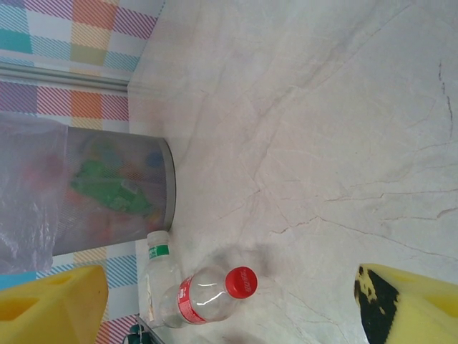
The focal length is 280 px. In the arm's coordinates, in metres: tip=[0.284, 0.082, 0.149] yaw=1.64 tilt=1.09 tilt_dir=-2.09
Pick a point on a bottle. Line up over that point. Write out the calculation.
Bottle: pixel (207, 297)
Where the gripper would land: (429, 237)
Gap right in the picture: about -0.206 m
Gap up in the picture: about -0.090 m
Picture right, in the arm's axes = (cos(yaw), sin(yaw)) = (cos(1.64), sin(1.64)) = (-0.069, 0.998)
Picture up, in the arm's axes = (-sin(yaw), cos(yaw)) = (-0.998, -0.069)
Move = gap right * picture right + gap up * picture up = -0.206 * (-0.069, 0.998) + (-0.090) * (-0.998, -0.069) = (0.104, -0.199) m
Goal = tip + move = (0.284, 0.082) + (0.104, -0.199) = (0.388, -0.117) m
Distance to move = sqrt(0.104^2 + (-0.199)^2) = 0.225 m
Lined up before moving (within 0.02 m)? 0.225 >= 0.02, so no
